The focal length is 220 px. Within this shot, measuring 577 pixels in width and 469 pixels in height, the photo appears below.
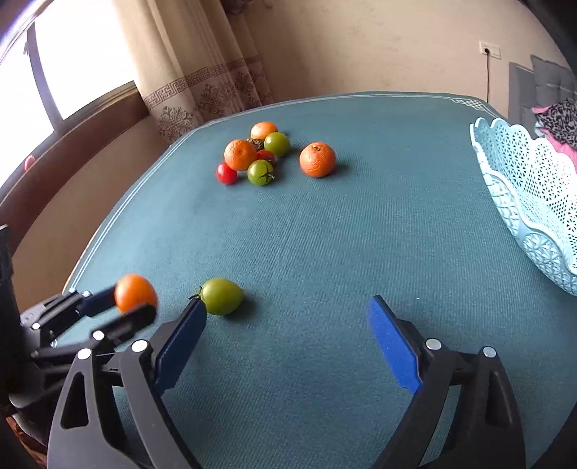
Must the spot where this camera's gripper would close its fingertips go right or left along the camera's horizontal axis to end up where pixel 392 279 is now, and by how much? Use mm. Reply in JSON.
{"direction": "right", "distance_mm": 70}

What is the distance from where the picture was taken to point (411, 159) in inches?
8.19

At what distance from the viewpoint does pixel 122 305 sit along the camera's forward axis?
123mm

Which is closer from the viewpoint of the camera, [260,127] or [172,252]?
[172,252]

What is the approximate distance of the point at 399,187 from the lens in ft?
0.61

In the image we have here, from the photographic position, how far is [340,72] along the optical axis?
104.9 centimetres

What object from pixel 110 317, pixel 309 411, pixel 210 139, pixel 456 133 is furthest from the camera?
pixel 210 139

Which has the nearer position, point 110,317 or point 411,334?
point 411,334

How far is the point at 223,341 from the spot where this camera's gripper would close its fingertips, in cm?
5.9

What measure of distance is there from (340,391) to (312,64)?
1510 millimetres

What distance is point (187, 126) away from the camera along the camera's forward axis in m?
0.62

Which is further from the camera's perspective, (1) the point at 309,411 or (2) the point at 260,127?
(2) the point at 260,127

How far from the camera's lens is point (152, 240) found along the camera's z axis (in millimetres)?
243

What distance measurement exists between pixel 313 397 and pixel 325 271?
8.7 cm

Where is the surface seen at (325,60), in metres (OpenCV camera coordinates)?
(0.234, -1.085, 1.010)

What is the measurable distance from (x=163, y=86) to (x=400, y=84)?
1274 millimetres

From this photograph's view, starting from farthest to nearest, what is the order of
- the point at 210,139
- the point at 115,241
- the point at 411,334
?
the point at 210,139, the point at 115,241, the point at 411,334

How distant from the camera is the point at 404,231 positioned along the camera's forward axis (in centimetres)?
15.5

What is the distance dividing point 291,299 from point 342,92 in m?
1.44

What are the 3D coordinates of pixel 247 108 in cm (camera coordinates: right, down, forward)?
(-20.8, -68.6, 101.3)

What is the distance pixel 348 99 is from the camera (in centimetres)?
39.4

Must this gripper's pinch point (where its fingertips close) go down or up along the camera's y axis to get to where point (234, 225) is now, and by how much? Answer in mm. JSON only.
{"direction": "up", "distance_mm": 49}

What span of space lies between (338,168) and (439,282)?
0.524ft

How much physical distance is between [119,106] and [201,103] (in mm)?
325

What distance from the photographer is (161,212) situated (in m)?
0.28

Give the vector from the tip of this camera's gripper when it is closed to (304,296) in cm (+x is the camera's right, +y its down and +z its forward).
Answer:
(1.1, 0.3, 1.8)

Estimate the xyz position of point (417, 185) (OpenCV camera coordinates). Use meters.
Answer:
(0.126, -0.051, 0.181)
